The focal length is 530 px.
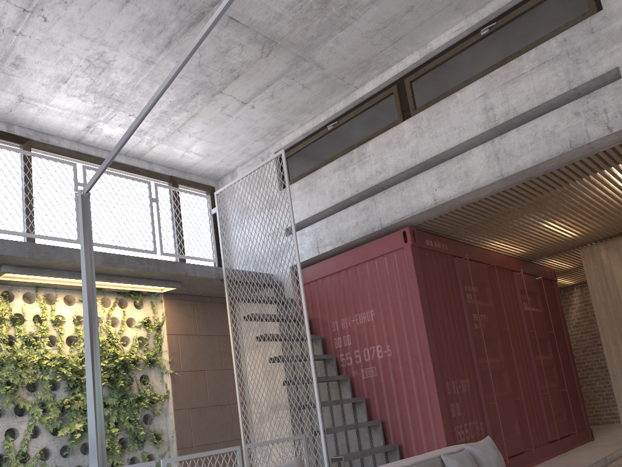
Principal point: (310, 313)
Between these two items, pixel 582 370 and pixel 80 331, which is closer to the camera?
pixel 80 331

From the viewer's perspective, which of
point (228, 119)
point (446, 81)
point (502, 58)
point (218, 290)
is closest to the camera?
point (502, 58)

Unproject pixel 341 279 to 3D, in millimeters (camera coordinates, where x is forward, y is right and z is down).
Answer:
(6958, 393, -449)

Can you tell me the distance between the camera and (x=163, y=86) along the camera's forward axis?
287 centimetres

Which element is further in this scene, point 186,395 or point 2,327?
point 186,395

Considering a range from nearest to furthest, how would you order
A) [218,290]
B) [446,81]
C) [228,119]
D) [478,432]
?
[446,81] < [478,432] < [228,119] < [218,290]

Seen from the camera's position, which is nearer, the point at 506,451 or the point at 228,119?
the point at 506,451

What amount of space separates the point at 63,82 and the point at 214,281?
2.83m

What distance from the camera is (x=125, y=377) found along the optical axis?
21.8ft

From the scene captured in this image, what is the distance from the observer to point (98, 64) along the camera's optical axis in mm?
5648

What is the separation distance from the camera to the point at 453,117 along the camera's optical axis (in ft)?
19.0

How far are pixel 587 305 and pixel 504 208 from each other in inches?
279

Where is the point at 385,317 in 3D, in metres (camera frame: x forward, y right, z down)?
(6.45, 0.90, 0.05)

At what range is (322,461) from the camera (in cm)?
689

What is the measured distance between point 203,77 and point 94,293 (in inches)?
154

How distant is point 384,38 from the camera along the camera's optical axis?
231 inches

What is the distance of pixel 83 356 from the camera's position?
6.41 m

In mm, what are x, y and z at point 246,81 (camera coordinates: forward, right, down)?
(6284, -756, -2735)

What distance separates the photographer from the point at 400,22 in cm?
566

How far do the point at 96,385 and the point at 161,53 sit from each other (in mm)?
4076

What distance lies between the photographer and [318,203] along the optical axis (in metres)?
7.12

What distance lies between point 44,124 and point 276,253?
3.33 metres

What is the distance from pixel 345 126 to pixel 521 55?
236 cm
